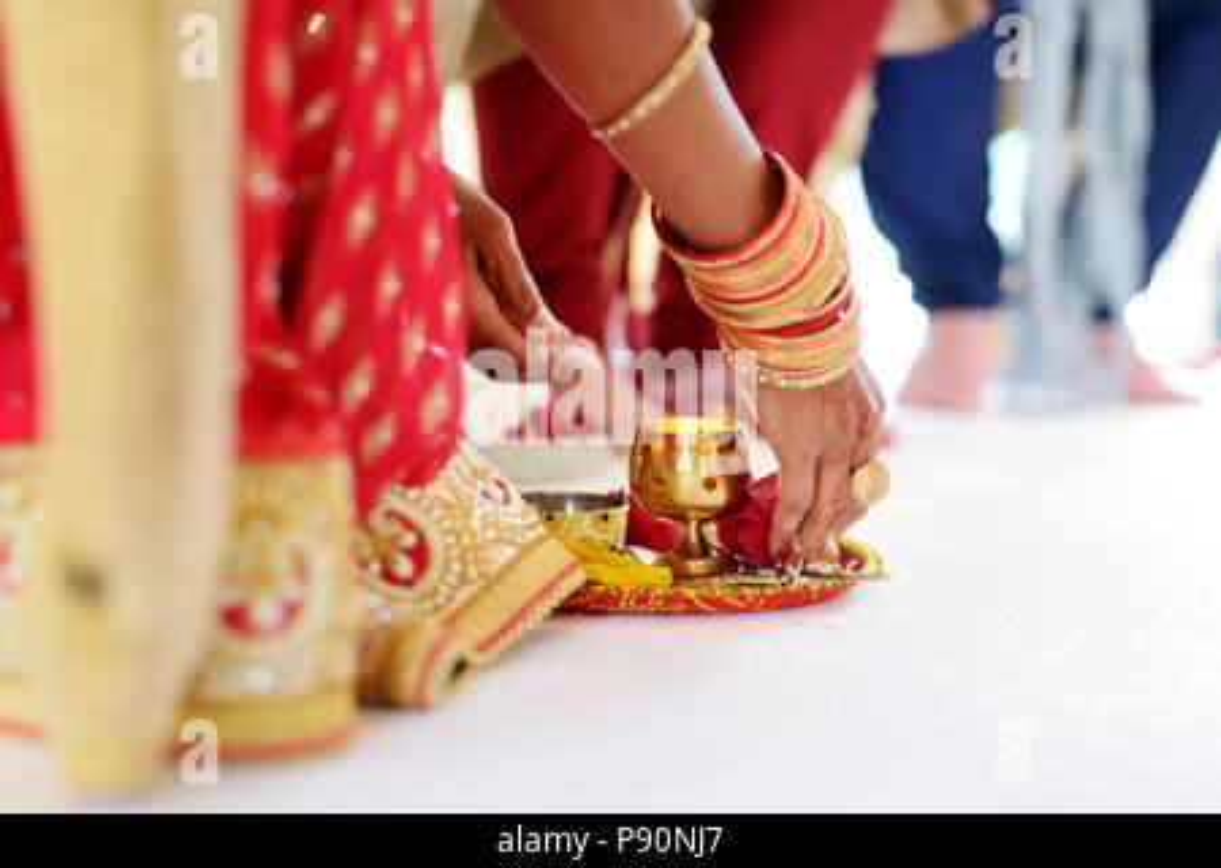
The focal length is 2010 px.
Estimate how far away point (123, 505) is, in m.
0.631
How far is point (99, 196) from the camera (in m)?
0.628
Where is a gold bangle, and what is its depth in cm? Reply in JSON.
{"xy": [660, 85], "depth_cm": 86.0}
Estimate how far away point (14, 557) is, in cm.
73.2
